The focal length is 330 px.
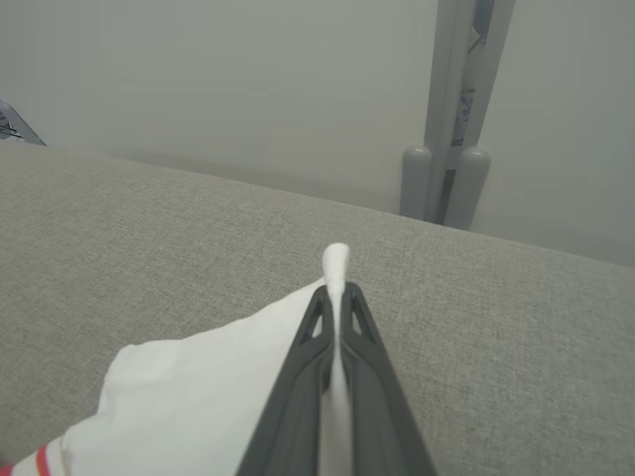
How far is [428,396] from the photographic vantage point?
0.121 m

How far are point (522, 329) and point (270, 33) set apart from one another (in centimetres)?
43.5

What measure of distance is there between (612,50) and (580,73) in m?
0.029

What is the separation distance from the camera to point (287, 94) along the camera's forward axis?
1.567 ft

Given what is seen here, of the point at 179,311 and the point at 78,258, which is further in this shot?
the point at 78,258

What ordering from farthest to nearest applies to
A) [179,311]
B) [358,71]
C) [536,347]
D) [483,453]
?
[358,71] → [179,311] → [536,347] → [483,453]

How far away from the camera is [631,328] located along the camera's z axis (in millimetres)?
129

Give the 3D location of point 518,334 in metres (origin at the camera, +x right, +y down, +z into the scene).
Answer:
(0.087, 0.042, 0.134)

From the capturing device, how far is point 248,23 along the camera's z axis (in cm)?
42.3

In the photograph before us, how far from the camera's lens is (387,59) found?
38.3 centimetres

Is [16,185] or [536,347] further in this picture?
[16,185]

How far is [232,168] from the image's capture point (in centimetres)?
63.6

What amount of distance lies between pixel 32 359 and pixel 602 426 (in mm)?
254

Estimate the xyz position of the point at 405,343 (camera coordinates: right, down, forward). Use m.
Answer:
(0.038, 0.046, 0.138)

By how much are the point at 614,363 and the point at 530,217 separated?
1.261 ft

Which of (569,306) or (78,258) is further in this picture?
(78,258)

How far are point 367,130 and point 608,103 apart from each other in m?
0.267

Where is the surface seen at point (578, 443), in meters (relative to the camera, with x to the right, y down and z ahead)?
(0.091, 0.072, 0.102)

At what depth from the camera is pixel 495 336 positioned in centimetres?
13.5

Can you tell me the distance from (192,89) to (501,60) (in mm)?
442

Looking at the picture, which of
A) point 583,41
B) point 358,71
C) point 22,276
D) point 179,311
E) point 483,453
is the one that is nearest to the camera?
point 483,453

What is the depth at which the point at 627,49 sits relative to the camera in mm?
284

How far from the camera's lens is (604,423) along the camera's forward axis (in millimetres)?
105
